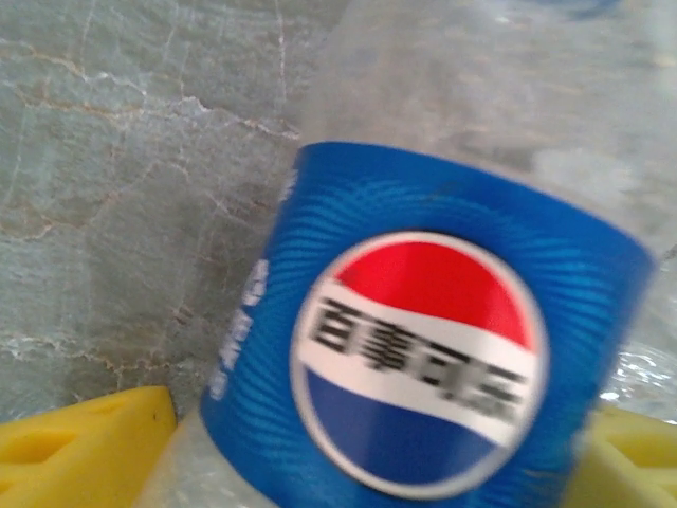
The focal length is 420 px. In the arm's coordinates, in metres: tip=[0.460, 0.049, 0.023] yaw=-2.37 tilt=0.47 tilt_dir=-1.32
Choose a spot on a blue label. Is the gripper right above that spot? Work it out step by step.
Blue label: pixel (328, 391)
Where the gripper would land: (330, 394)
Error right in the image ≈ -0.011 m
Error up in the image ≈ 0.020 m
Image right, in the arm's axes = (cos(yaw), sin(yaw)) = (cos(-2.37), sin(-2.37)) = (-0.717, -0.697)
Image up, in the arm's axes = (-sin(yaw), cos(yaw)) = (0.697, -0.717)
Move = error right * image right + error up * image up = -0.011 * (-0.717, -0.697) + 0.020 * (0.697, -0.717) = (0.022, -0.007) m
Target = tip + move = (0.460, 0.049) + (0.022, -0.007) = (0.482, 0.042) m
Distance to move = sqrt(0.022^2 + (-0.007)^2) = 0.023 m
Lined up (within 0.02 m)? 0.023 >= 0.02, so no
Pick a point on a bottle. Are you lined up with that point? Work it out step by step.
Bottle: pixel (452, 272)
Where the gripper would land: (330, 394)
Error right in the image ≈ 0.002 m
Error up in the image ≈ 0.035 m
Image right, in the arm's axes = (cos(yaw), sin(yaw)) = (cos(-2.37), sin(-2.37)) = (-0.717, -0.697)
Image up, in the arm's axes = (-sin(yaw), cos(yaw)) = (0.697, -0.717)
Move = error right * image right + error up * image up = 0.002 * (-0.717, -0.697) + 0.035 * (0.697, -0.717) = (0.023, -0.026) m
Target = tip + move = (0.460, 0.049) + (0.023, -0.026) = (0.483, 0.023) m
Distance to move = sqrt(0.023^2 + (-0.026)^2) = 0.035 m
Lined up (within 0.02 m)? 0.035 >= 0.02, so no
